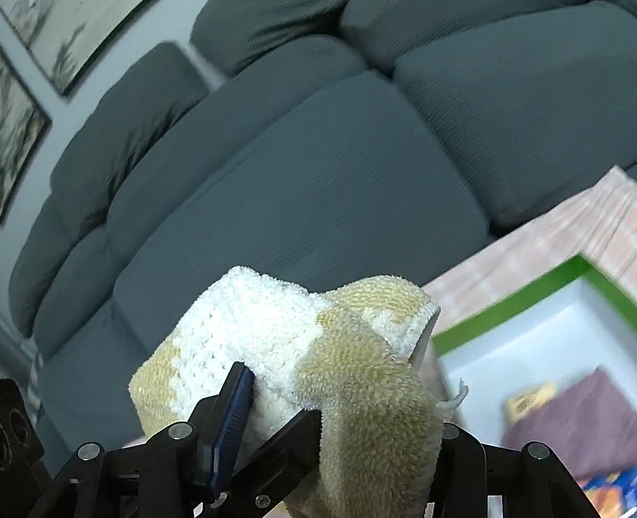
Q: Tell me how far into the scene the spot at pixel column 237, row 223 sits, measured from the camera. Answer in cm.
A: 47.5
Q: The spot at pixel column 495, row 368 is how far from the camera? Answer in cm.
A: 29.4
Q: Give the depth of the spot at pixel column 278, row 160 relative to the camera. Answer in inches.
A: 18.0
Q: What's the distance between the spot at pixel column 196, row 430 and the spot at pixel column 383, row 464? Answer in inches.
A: 2.0
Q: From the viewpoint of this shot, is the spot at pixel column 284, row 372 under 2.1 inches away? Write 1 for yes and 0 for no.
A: 0
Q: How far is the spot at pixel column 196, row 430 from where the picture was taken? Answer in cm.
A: 7.2
